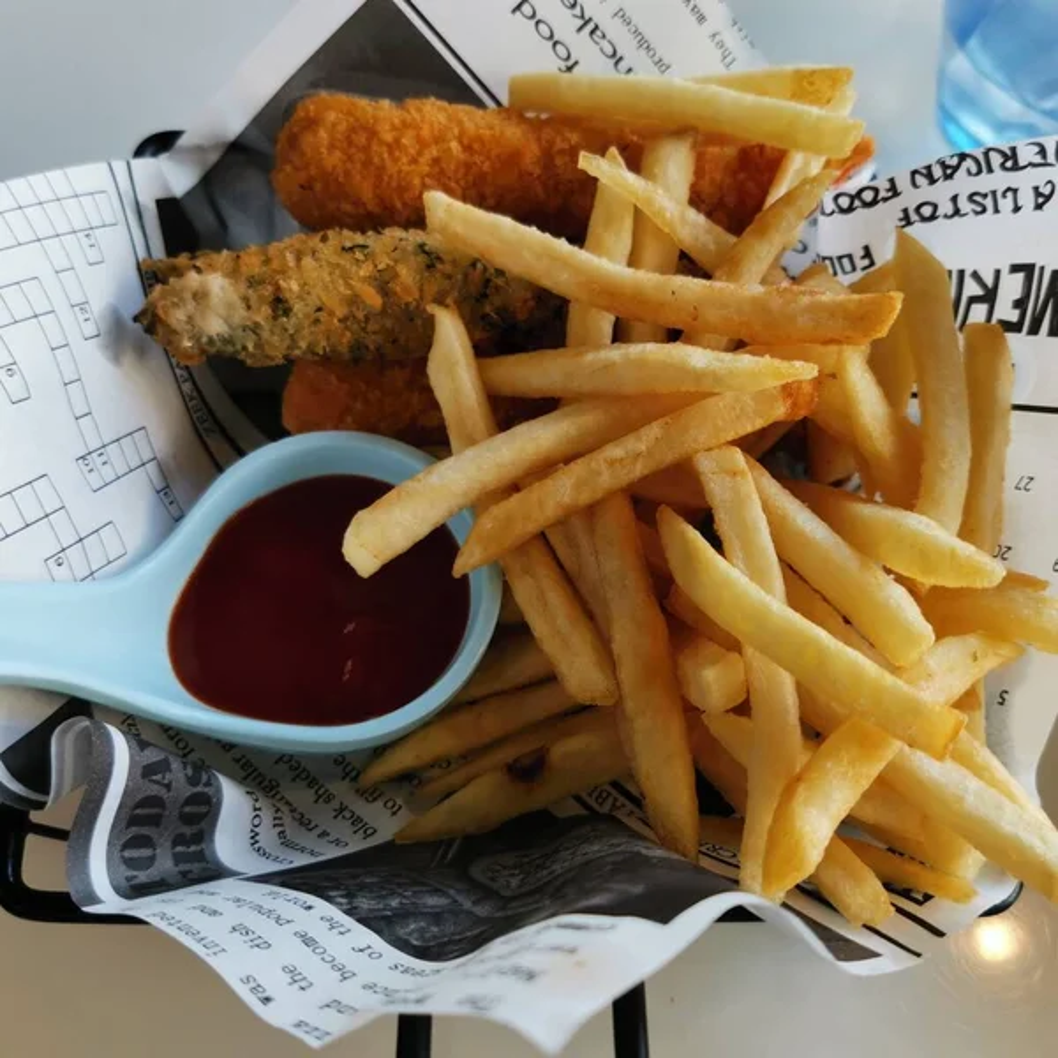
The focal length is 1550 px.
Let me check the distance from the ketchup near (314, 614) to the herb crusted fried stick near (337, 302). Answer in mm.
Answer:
61 millimetres
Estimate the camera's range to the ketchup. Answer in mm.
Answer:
301 millimetres
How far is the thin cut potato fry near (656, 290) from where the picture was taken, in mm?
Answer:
270 millimetres
